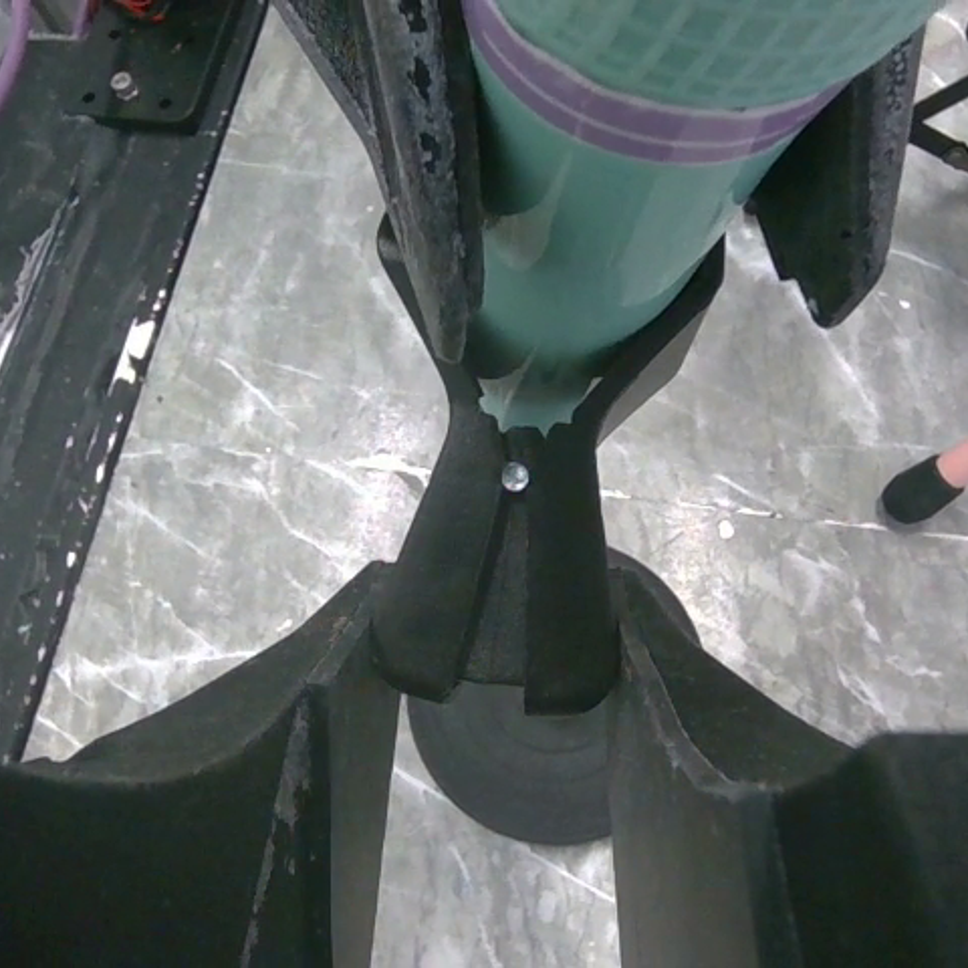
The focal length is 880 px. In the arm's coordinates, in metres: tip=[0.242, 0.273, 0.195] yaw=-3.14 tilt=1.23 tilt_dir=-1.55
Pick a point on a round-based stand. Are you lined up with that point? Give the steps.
Round-based stand: pixel (517, 765)
Spot straight below the gripper: (502, 589)
Offset right in the image ≈ -0.012 m
Offset up in the image ≈ -0.021 m
Image right, in the arm's axes = (cos(yaw), sin(yaw)) = (cos(-3.14), sin(-3.14)) = (-1.000, -0.002)
Image up, in the arm's axes = (-sin(yaw), cos(yaw)) = (0.002, -1.000)
Move = offset right × image right + offset up × image up = -0.012 × (-1.000, -0.002) + (-0.021) × (0.002, -1.000) = (0.012, 0.021) m
New position = tip + move = (0.242, 0.273) + (0.012, 0.021) = (0.254, 0.294) m
Distance to move = √(0.012² + 0.021²) = 0.024 m
Lined up (within 0.02 m)? 0.024 ≥ 0.02, so no
